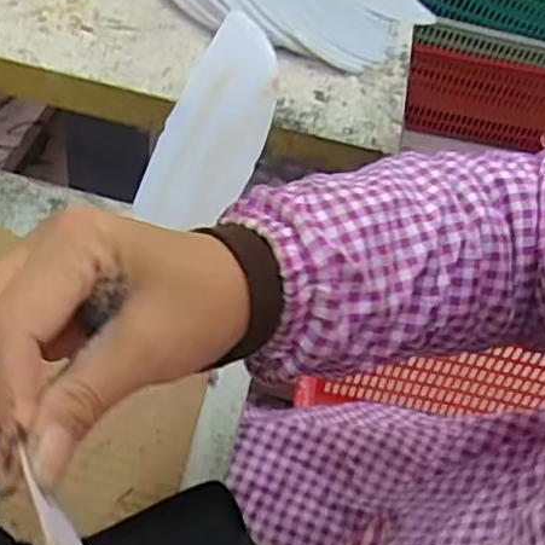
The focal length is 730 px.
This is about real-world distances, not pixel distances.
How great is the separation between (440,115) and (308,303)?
144.7 cm

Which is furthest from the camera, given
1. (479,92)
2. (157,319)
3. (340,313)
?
(479,92)

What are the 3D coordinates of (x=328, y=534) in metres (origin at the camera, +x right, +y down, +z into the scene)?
(0.034, 0.166, 0.486)

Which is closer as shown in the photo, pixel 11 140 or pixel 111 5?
pixel 111 5

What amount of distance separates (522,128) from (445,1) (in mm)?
370

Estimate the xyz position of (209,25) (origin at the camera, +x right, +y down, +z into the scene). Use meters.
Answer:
(-0.053, -0.208, 0.601)

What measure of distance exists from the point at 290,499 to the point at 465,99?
1290 millimetres

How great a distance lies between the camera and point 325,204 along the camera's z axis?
1.013 ft

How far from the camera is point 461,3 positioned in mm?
1435

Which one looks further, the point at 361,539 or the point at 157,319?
the point at 361,539

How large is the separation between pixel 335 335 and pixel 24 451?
0.133m

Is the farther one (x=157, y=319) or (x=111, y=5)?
(x=111, y=5)

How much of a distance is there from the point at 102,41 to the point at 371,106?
0.742 ft

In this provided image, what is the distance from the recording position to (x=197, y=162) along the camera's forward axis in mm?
540

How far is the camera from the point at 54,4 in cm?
60.6

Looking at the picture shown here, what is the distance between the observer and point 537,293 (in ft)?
1.239

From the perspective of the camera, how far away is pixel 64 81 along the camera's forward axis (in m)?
0.548

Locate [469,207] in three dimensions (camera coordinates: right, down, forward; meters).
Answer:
(0.094, -0.032, 0.356)

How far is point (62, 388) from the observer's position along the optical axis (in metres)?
0.231

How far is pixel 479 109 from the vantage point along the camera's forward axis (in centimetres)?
162.4

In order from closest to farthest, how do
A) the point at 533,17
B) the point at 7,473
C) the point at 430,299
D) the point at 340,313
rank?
the point at 7,473
the point at 340,313
the point at 430,299
the point at 533,17

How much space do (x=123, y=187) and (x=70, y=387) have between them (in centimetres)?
77.3

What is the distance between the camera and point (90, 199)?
1.853 ft
